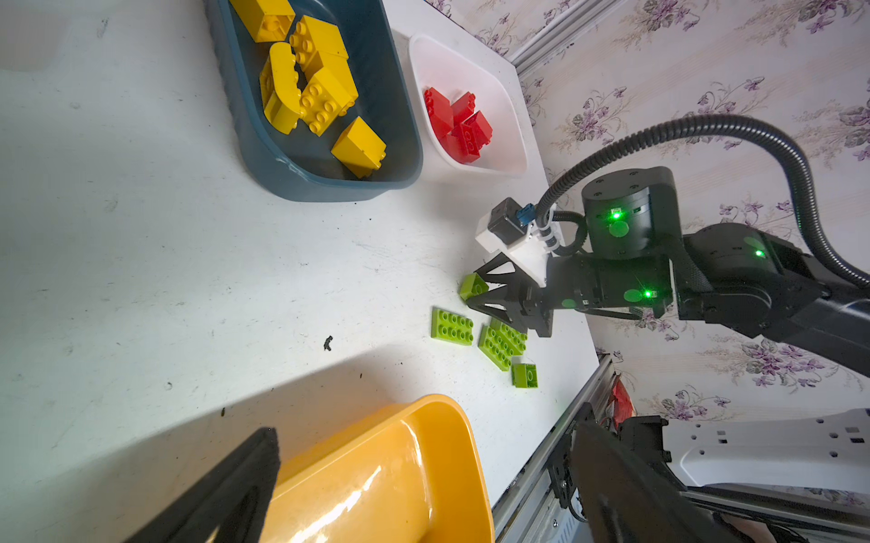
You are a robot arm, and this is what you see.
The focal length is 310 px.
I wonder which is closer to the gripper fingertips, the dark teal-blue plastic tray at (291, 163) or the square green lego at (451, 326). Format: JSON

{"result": "dark teal-blue plastic tray"}

